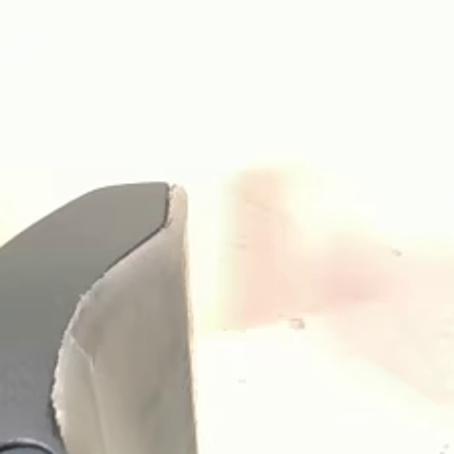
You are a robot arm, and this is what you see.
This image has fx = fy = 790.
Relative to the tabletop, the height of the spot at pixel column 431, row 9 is zero centimetres.
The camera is nineteen centimetres above the tabletop.
